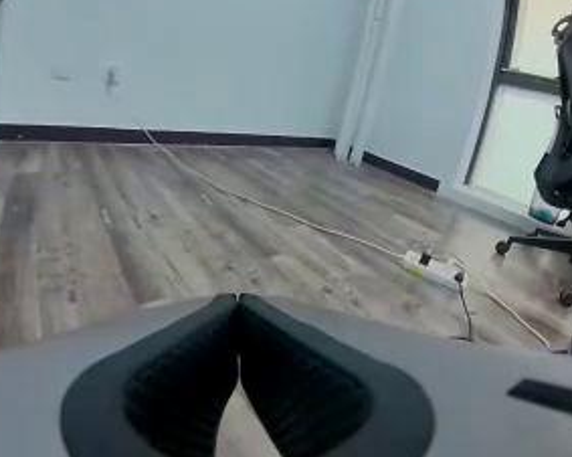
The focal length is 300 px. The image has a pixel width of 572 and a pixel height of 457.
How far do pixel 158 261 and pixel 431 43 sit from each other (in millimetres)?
2277

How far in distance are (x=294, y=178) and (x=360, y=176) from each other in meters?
0.598

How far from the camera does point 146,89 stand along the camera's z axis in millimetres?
1452

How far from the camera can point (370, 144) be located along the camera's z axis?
242.5 cm

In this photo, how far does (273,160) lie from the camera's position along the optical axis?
1910mm

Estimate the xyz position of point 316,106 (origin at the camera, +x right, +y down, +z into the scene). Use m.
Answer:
(0.270, -0.979, 2.360)

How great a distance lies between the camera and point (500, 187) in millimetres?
2036

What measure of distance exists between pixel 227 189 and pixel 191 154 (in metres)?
0.483

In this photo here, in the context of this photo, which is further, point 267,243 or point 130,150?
point 130,150

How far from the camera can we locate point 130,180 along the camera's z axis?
1.124 meters

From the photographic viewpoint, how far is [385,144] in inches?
92.38

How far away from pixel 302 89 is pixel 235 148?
72.8 centimetres

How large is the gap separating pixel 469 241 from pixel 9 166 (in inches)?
80.64

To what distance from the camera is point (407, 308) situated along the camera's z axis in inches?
33.90

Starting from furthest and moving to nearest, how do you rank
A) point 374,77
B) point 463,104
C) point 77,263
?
1. point 374,77
2. point 463,104
3. point 77,263

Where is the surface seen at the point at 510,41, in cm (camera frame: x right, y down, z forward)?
(164.1, -116.7, 167.5)

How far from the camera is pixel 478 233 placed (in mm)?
1544

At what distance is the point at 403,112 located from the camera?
2.176 m

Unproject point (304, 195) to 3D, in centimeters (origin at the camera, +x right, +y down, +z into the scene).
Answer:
(8.9, -15.7, 148.2)

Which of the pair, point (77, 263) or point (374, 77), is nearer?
point (77, 263)

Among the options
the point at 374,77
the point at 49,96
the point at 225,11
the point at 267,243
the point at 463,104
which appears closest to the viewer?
the point at 267,243

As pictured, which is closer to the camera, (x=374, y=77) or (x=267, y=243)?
(x=267, y=243)

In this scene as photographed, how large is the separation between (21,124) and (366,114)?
2.339 meters
